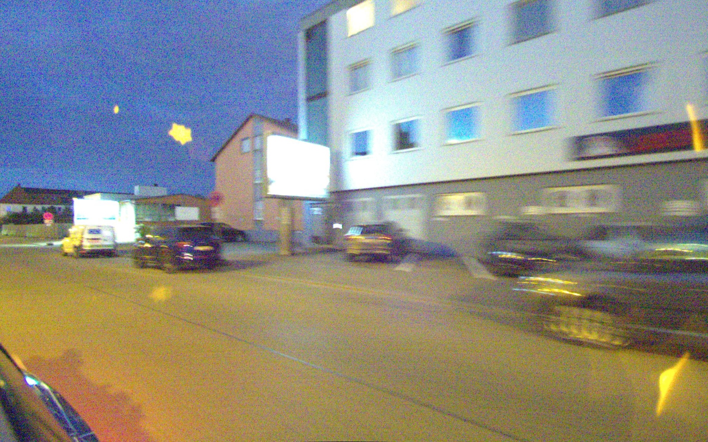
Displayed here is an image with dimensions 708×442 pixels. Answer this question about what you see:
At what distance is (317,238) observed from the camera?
22.0 metres

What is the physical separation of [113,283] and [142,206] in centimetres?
4063

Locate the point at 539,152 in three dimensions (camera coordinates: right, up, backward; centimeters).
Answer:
(681, 232, -1310)

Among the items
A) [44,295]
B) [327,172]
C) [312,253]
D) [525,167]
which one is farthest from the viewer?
[327,172]

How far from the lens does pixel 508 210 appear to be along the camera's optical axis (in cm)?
1403

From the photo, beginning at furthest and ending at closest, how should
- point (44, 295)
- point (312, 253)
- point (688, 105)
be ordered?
point (312, 253), point (688, 105), point (44, 295)

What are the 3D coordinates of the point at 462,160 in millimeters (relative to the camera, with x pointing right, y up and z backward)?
(4639, 2353, -14983)

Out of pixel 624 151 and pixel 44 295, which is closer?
pixel 44 295

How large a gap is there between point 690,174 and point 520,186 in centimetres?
465

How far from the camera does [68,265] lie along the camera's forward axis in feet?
48.6

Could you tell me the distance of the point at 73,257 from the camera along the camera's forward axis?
19.5 m

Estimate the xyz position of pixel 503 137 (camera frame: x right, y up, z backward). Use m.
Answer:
(5.89, 3.03, -13.93)

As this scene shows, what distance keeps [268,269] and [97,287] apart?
501 cm

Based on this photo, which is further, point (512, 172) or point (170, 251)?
point (512, 172)

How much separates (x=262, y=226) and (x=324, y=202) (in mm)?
11838

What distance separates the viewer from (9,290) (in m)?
8.66

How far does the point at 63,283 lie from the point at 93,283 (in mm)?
648

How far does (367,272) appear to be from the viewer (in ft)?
36.6

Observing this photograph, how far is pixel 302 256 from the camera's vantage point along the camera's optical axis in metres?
15.7

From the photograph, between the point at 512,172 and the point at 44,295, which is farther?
the point at 512,172

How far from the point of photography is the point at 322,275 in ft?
36.3

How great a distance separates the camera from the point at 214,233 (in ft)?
43.1

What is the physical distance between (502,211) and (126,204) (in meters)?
40.4
